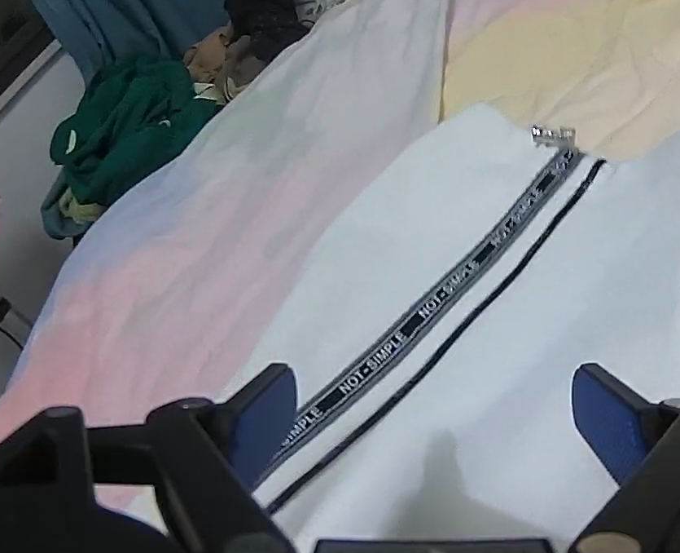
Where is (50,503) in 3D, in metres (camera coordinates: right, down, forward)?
(-0.036, 0.027, 0.064)

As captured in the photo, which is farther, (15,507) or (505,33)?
(505,33)

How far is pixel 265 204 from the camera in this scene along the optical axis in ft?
1.528

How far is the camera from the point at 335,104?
504 millimetres

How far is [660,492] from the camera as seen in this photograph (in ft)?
0.210

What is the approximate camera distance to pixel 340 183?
432mm

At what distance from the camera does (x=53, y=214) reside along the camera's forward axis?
4.426 feet

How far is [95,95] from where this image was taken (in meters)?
1.350

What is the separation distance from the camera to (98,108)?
1.329 meters

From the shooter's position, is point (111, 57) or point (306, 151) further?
point (111, 57)

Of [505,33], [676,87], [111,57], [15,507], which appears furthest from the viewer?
[111,57]

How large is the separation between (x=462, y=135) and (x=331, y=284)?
0.381 feet

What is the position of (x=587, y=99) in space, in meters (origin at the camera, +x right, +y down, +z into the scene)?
(0.147, -0.106, 0.331)

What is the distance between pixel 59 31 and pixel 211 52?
1.425 feet

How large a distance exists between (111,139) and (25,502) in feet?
4.495

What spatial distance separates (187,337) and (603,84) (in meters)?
0.311

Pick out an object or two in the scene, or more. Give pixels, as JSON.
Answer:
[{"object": "white garment", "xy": [528, 280]}]

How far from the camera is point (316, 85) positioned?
0.541 m
